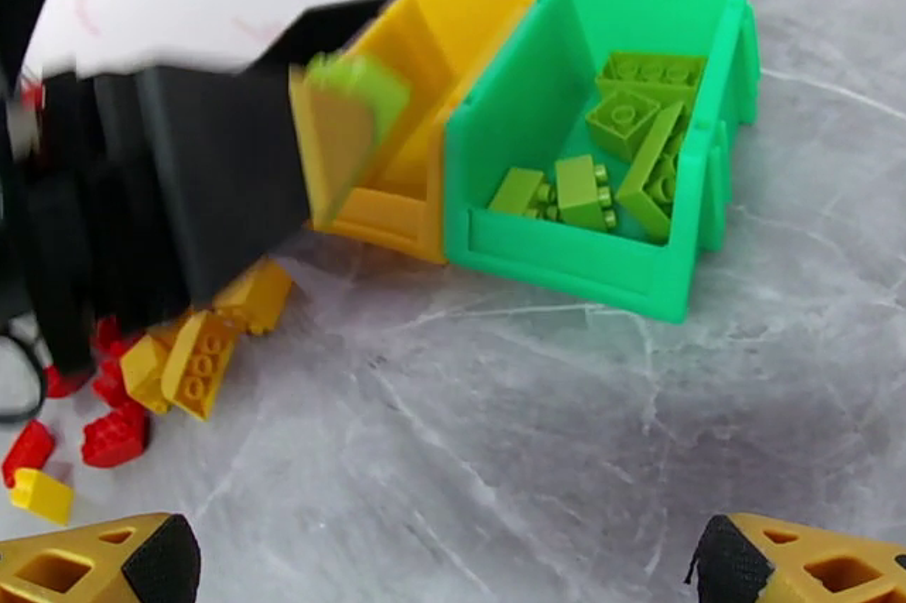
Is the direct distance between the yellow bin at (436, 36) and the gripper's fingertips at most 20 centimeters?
No.
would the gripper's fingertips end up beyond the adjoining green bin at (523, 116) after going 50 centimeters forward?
Yes.
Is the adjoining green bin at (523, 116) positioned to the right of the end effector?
Yes.
